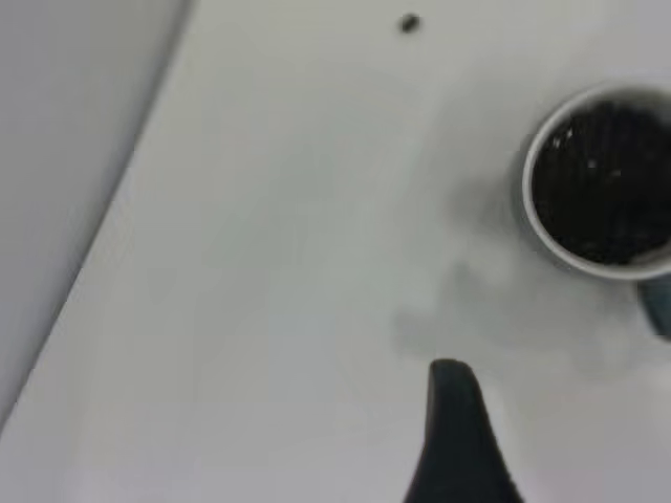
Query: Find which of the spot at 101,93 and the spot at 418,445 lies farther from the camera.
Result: the spot at 101,93
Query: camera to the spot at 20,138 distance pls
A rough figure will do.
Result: 37 cm
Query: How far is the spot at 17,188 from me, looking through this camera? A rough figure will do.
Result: 38 cm
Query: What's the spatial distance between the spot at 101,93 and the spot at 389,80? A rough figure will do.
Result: 18 cm
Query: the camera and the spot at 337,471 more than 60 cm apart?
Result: no
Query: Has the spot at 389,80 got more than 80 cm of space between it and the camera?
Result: no
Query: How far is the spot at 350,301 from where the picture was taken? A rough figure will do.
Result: 39 cm
